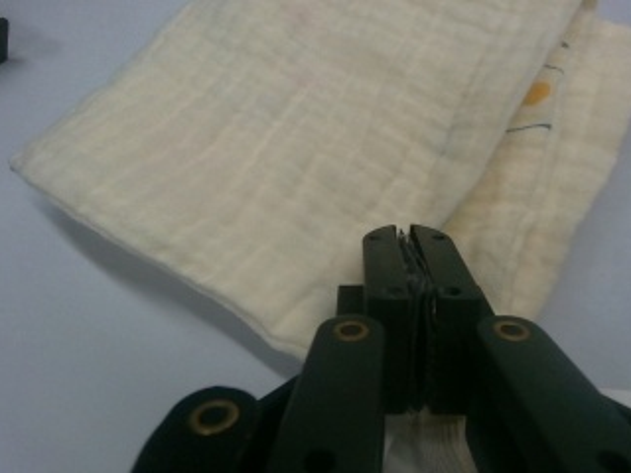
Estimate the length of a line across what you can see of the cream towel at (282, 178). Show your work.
Physical size ≈ 16.9 cm
Edges: (26, 178), (604, 178)
Size in pixels = 604 - 26 = 578 px
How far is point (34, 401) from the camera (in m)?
0.121
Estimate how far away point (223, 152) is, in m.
0.148
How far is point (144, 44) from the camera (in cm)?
17.4
